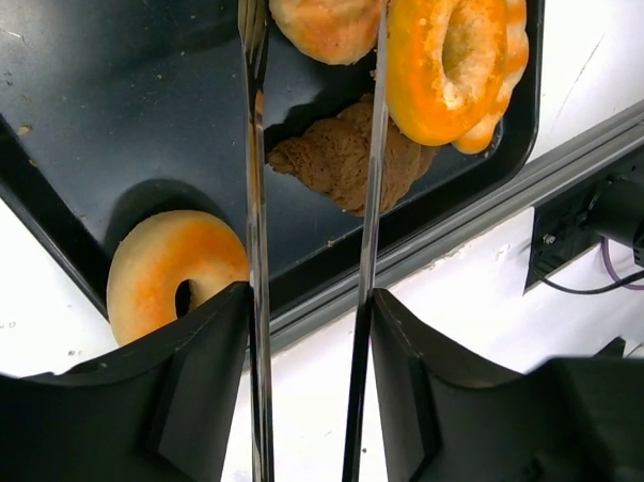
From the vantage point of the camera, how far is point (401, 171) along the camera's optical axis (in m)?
0.256

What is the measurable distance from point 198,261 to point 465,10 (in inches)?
7.86

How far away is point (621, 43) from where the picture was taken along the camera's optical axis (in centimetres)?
37.3

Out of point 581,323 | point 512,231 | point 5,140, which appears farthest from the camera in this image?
point 581,323

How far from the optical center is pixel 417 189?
33.4 centimetres

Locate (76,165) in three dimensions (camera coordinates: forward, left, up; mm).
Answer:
(216, 127, 39)

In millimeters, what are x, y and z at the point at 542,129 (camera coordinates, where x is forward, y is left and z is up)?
(377, -199, 101)

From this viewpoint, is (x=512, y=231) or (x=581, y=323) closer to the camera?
(x=512, y=231)

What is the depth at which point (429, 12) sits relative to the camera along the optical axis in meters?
0.210

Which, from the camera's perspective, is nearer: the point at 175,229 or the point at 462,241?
the point at 175,229

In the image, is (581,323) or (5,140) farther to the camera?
(581,323)

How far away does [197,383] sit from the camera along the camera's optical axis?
91 millimetres

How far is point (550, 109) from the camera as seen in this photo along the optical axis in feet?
1.212

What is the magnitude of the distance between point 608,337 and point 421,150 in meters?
0.631

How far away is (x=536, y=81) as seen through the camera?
12.31 inches

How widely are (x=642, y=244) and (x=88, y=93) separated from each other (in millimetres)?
475

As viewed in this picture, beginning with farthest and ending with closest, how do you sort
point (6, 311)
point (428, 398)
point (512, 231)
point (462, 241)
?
1. point (512, 231)
2. point (462, 241)
3. point (6, 311)
4. point (428, 398)

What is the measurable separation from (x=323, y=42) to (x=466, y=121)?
3.64 inches

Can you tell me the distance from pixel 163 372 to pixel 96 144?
0.598 ft

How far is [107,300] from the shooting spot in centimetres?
22.6

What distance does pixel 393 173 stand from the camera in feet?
0.827

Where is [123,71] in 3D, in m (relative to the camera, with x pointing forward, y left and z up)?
(0.208, 0.098, 0.084)

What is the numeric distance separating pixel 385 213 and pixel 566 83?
0.671 ft
